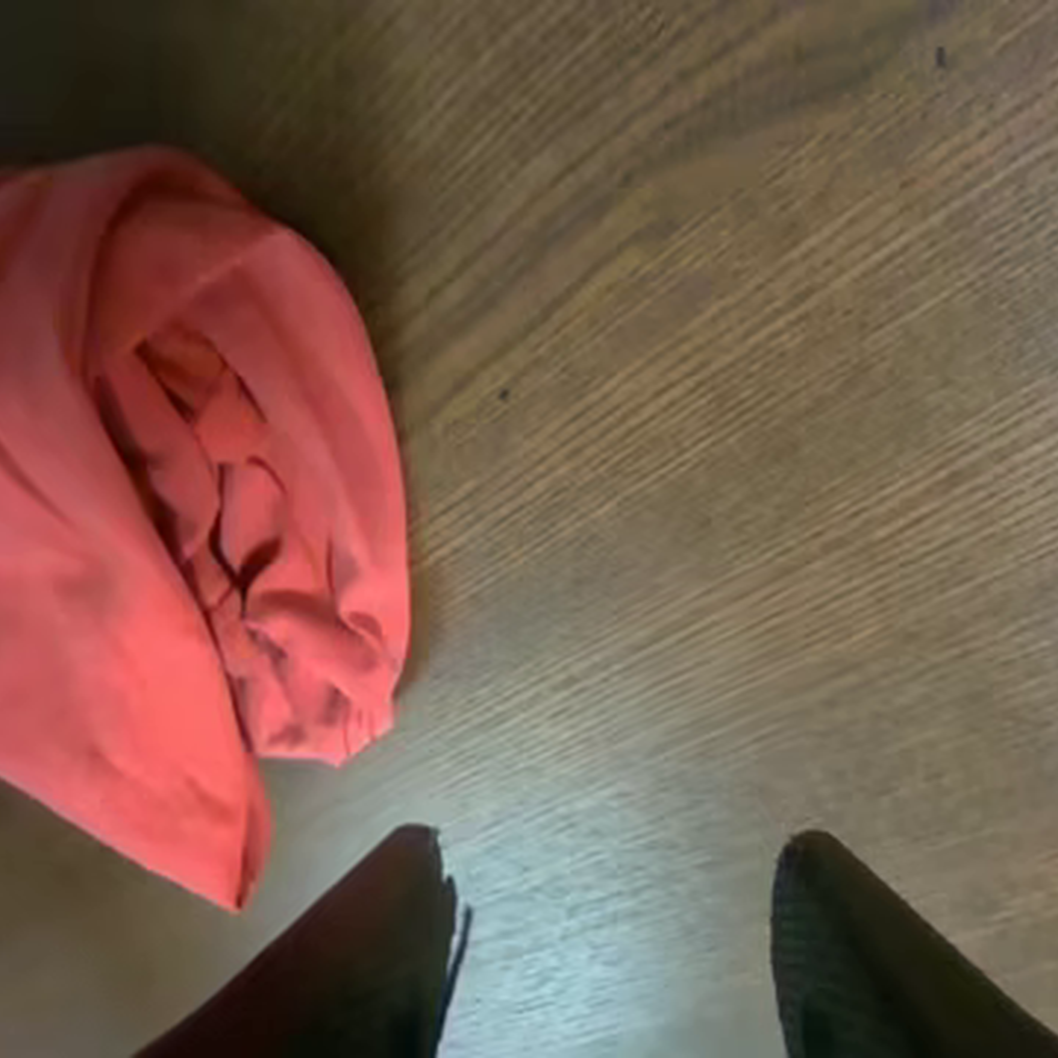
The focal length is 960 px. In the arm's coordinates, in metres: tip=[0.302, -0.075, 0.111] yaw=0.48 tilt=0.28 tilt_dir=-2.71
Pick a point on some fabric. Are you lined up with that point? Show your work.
Fabric: at (45, 553)
Where the gripper would land: (771, 467)
Gap right in the picture: about -0.154 m
Gap up in the picture: about -0.020 m
Picture right, in the arm's axes = (cos(yaw), sin(yaw)) = (cos(0.48), sin(0.48)) = (0.887, 0.462)
Picture up, in the arm's axes = (-sin(yaw), cos(yaw)) = (-0.462, 0.887)
Move = gap right * picture right + gap up * picture up = -0.154 * (0.887, 0.462) + (-0.020) * (-0.462, 0.887) = (-0.127, -0.089) m
New position = tip + move = (0.302, -0.075) + (-0.127, -0.089) = (0.175, -0.164) m
Length of the move = sqrt((-0.127)^2 + (-0.089)^2) = 0.155 m
Lined up (within 0.02 m)? 0.155 >= 0.02, so no
